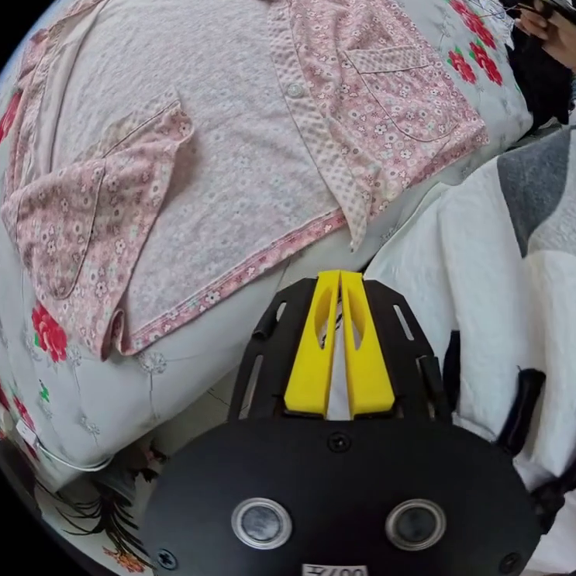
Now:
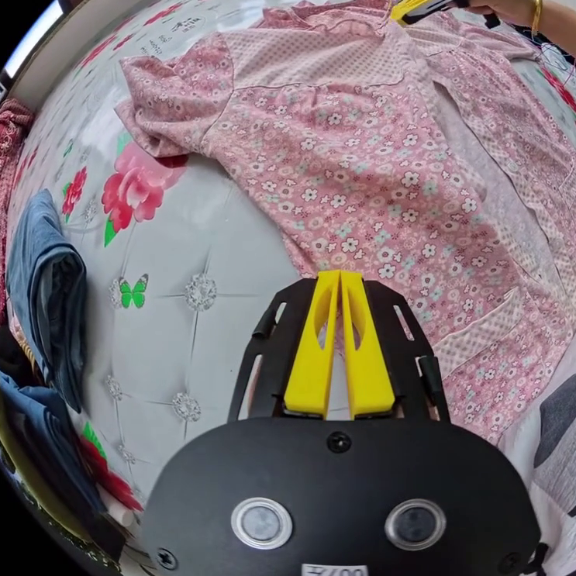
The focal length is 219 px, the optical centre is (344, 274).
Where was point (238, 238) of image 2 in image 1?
out of view
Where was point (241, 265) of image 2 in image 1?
out of view
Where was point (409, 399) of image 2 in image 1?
on the gripper
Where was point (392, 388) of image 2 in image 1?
on the gripper
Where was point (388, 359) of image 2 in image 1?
on the gripper
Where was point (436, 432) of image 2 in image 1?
on the gripper
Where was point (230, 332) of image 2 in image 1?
out of view
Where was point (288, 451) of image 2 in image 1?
on the gripper
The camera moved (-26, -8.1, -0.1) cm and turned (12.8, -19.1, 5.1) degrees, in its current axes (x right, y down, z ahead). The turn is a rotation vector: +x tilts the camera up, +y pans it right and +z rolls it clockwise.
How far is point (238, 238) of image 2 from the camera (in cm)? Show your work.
Match in image 1: out of view, so can't triangulate
Depth: about 16.3 cm
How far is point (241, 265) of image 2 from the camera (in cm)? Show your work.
Match in image 1: out of view, so can't triangulate
Depth: about 16.1 cm
